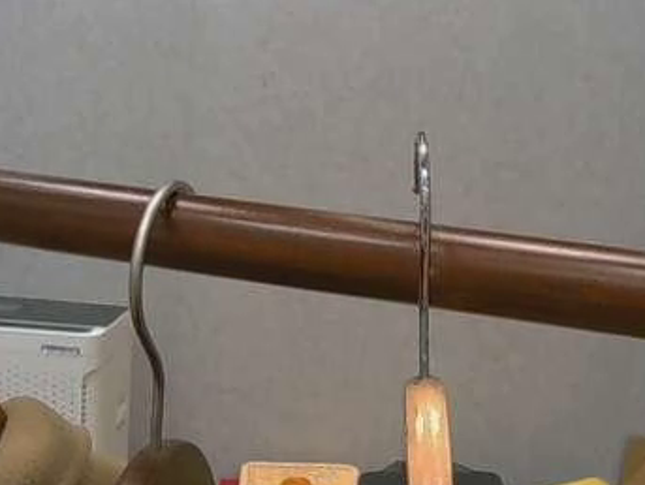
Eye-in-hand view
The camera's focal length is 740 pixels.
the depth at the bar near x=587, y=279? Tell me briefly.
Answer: 0.19 m.
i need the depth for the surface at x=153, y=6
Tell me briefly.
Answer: Depth: 1.78 m.
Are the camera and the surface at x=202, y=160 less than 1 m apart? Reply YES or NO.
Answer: NO
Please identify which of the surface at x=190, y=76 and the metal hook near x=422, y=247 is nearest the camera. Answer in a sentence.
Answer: The metal hook near x=422, y=247 is closest.
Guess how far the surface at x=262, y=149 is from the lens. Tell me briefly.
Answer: Somewhere near 1.81 m.
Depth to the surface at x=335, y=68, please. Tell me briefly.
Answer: Somewhere near 1.80 m.
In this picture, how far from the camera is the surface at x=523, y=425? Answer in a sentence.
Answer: It's roughly 1.90 m from the lens.
